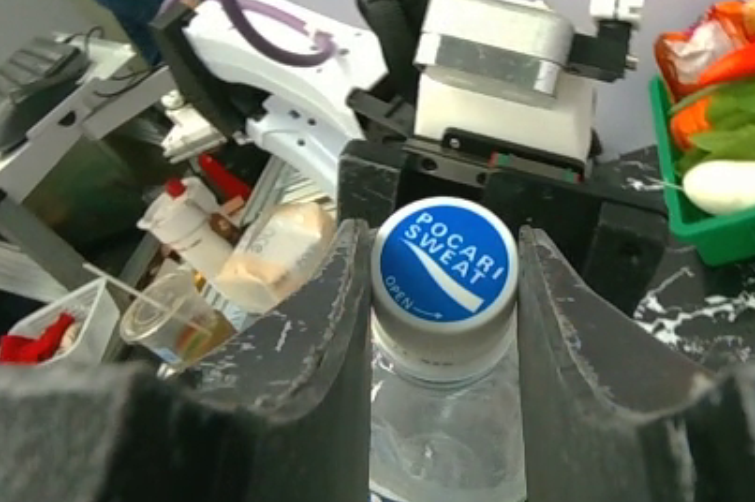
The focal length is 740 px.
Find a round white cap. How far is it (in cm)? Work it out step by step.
Location: (446, 257)
Edge pixels: (444, 197), (444, 379)
Size in the image = 379 − 197 = 182 px
Physical size ≈ 3.5 cm
Distance from the camera = focal length × physical size / size in the image = 740 × 3.5 / 182 = 14.2 cm
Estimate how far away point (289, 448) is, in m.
0.055
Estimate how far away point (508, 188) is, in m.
0.244
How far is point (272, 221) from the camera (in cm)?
93.1
